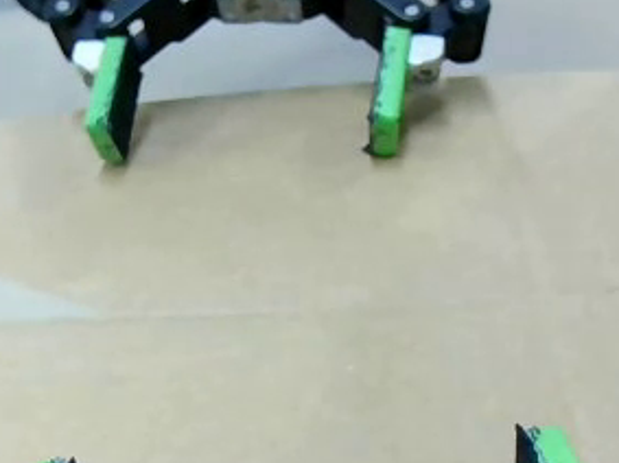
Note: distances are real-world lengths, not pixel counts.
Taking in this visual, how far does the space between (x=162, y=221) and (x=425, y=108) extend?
11.5cm

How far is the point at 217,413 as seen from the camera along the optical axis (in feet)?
0.555

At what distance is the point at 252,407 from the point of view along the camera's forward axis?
17.0cm

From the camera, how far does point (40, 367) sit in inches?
7.20

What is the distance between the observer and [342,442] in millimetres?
161

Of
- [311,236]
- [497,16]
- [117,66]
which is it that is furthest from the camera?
[497,16]

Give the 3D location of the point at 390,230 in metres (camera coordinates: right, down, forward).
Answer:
(0.022, 0.000, 0.216)

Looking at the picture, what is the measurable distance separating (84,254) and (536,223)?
126 mm

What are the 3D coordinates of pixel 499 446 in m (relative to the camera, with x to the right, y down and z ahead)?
(0.039, 0.044, 0.156)

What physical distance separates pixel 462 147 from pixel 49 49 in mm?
482

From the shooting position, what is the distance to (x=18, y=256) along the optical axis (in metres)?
0.221

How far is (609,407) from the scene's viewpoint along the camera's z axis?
16.1 centimetres

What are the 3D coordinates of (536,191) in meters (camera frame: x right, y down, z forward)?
(0.066, -0.012, 0.224)

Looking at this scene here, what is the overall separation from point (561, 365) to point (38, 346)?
0.125 meters

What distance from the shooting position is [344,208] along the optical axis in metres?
0.225

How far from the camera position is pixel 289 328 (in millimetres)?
189

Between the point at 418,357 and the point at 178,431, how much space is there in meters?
0.056

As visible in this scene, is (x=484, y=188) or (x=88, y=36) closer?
(x=484, y=188)

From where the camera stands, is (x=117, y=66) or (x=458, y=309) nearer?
(x=458, y=309)

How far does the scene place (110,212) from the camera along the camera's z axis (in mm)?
235

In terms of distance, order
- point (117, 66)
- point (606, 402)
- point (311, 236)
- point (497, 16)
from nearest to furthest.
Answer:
point (606, 402), point (311, 236), point (117, 66), point (497, 16)

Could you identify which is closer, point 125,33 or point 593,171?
point 593,171

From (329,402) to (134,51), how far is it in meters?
0.164
